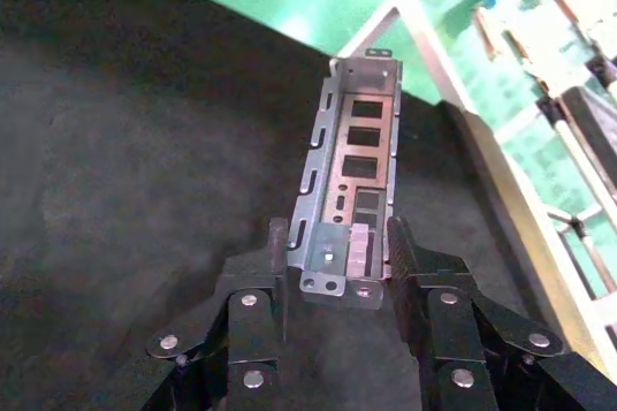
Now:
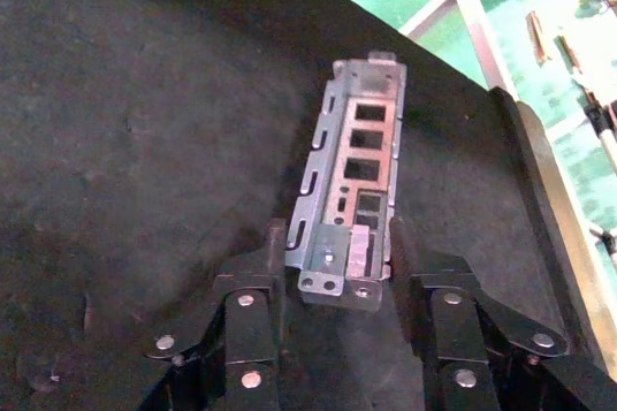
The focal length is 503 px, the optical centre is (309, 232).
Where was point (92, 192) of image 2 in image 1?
[6, 290]
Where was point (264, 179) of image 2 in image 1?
[201, 240]
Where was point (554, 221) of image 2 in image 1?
[515, 228]
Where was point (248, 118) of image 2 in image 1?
[178, 177]
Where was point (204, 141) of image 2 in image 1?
[131, 210]
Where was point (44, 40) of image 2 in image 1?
out of view
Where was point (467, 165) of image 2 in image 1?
[420, 185]
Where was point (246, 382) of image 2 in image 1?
on the gripper
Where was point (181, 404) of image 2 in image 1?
on the gripper
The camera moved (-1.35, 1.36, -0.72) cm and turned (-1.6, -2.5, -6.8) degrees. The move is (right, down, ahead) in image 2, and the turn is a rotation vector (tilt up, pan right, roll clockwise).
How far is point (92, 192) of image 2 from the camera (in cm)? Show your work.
Match in image 1: (6, 290)
Lens distortion: small
Without the rotation = (6, 290) rotated by (1.6, 2.5, 6.8) degrees = (32, 241)
Parallax in x = 32 - 92 = -60 px
Pixels from centre = 32 - 309 = -277 px
Depth = (focal length * move right - pixels from centre * move ahead) / parallax = (503 * (-1.35) - (-277) * (-0.72)) / (-60) = (-679.05 - 199.44) / (-60) = -878.49 / (-60) = 14.6 cm
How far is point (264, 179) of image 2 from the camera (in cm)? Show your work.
Match in image 1: (201, 240)
Lens distortion: small
Without the rotation = (201, 240) rotated by (1.6, 2.5, 6.8) degrees = (224, 215)
Parallax in x = 224 - 264 = -40 px
Pixels from centre = 224 - 309 = -85 px
Depth = (focal length * move right - pixels from centre * move ahead) / parallax = (503 * (-1.35) - (-85) * (-0.72)) / (-40) = (-679.05 - 61.2) / (-40) = -740.25 / (-40) = 18.5 cm
